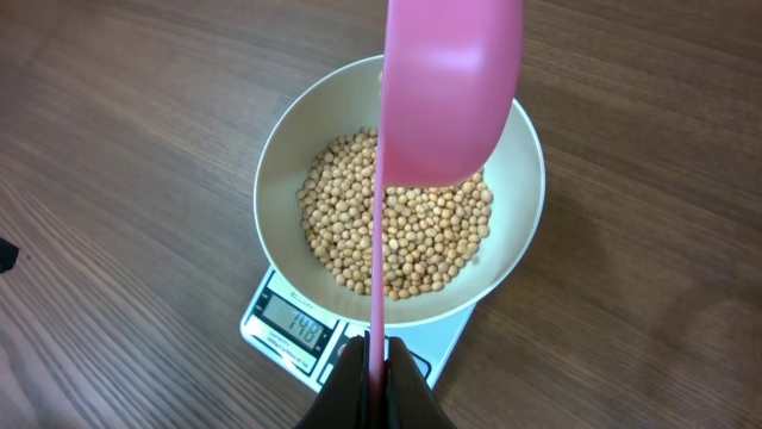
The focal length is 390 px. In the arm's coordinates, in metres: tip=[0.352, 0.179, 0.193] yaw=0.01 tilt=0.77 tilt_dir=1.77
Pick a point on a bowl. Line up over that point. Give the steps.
Bowl: at (337, 106)
Where the gripper would land: (425, 349)
Error right in the picture ≈ -0.052 m
Error up in the picture ≈ 0.160 m
Picture right, in the arm's axes = (cos(yaw), sin(yaw)) = (cos(0.01), sin(0.01)) = (1.000, 0.010)
Picture up, in the arm's axes = (-sin(yaw), cos(yaw)) = (-0.010, 1.000)
Move = error right × picture right + error up × picture up = -0.052 × (1.000, 0.010) + 0.160 × (-0.010, 1.000) = (-0.054, 0.159) m
Goal = tip + move = (0.352, 0.179) + (-0.054, 0.159) = (0.298, 0.338) m
Distance to move = √((-0.054)² + 0.159²) = 0.168 m
Already lined up (within 0.02 m)? 0.168 ≥ 0.02, so no
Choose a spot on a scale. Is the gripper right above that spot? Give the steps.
Scale: at (289, 329)
Where the gripper would land: (425, 349)
Error right in the picture ≈ -0.103 m
Error up in the picture ≈ 0.013 m
Picture right, in the arm's axes = (cos(yaw), sin(yaw)) = (cos(0.01), sin(0.01)) = (1.000, 0.010)
Picture up, in the arm's axes = (-sin(yaw), cos(yaw)) = (-0.010, 1.000)
Move = error right × picture right + error up × picture up = -0.103 × (1.000, 0.010) + 0.013 × (-0.010, 1.000) = (-0.103, 0.012) m
Goal = tip + move = (0.352, 0.179) + (-0.103, 0.012) = (0.249, 0.191) m
Distance to move = √((-0.103)² + 0.012²) = 0.104 m
Lined up (within 0.02 m)? 0.104 ≥ 0.02, so no
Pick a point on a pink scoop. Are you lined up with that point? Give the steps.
Pink scoop: at (454, 37)
Where the gripper would land: (425, 349)
Error right in the picture ≈ 0.023 m
Error up in the picture ≈ 0.068 m
Picture right, in the arm's axes = (cos(yaw), sin(yaw)) = (cos(0.01), sin(0.01)) = (1.000, 0.010)
Picture up, in the arm's axes = (-sin(yaw), cos(yaw)) = (-0.010, 1.000)
Move = error right × picture right + error up × picture up = 0.023 × (1.000, 0.010) + 0.068 × (-0.010, 1.000) = (0.022, 0.068) m
Goal = tip + move = (0.352, 0.179) + (0.022, 0.068) = (0.374, 0.247) m
Distance to move = √(0.022² + 0.068²) = 0.071 m
Lined up (within 0.02 m)? 0.071 ≥ 0.02, so no
